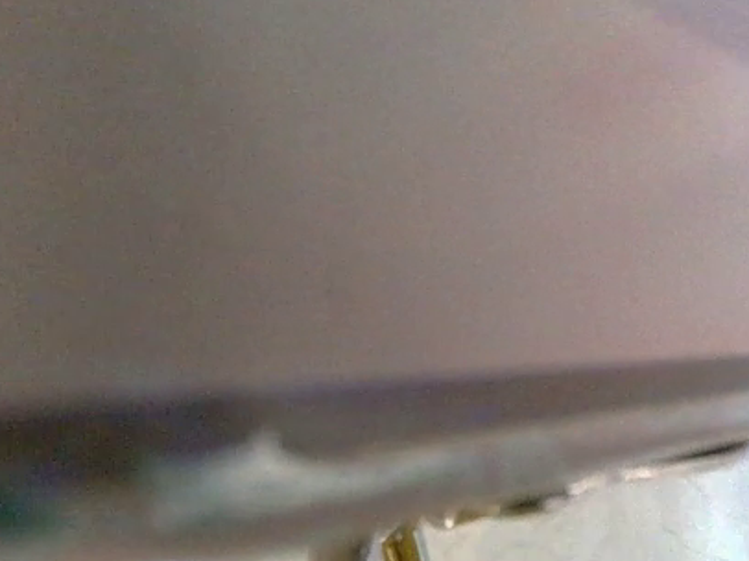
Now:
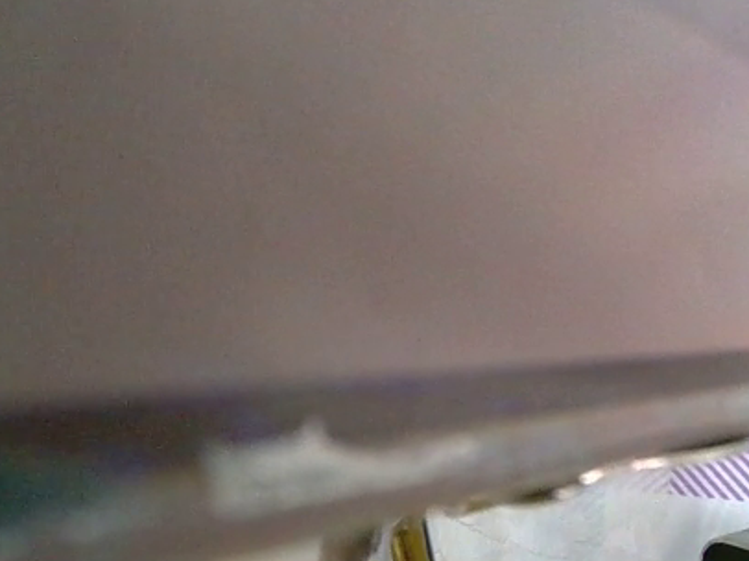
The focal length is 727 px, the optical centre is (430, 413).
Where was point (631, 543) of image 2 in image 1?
out of view
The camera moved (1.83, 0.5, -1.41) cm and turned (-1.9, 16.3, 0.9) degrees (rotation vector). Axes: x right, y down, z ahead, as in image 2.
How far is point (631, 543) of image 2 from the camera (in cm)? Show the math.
Same point in image 1: out of view, so can't triangulate
Estimated depth ≈ 51.5 cm
